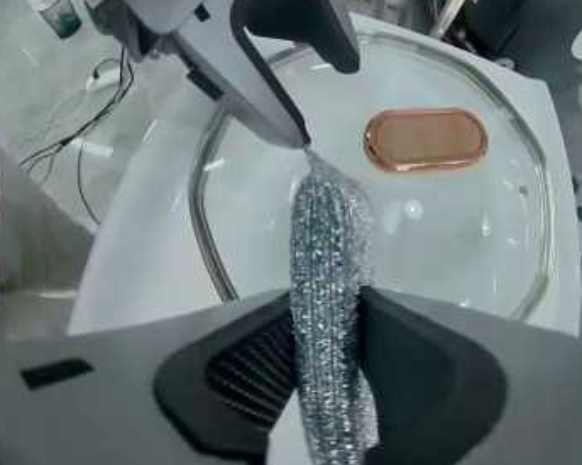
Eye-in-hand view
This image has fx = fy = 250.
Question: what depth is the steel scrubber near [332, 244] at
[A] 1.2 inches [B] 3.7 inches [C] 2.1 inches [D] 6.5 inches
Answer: [B] 3.7 inches

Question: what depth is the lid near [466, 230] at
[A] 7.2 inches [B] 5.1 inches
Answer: [A] 7.2 inches

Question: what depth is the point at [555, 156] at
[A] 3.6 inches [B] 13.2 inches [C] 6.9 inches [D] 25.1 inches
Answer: [C] 6.9 inches

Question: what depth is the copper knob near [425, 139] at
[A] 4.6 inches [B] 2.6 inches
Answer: [A] 4.6 inches

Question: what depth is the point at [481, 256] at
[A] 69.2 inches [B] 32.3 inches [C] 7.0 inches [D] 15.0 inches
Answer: [C] 7.0 inches

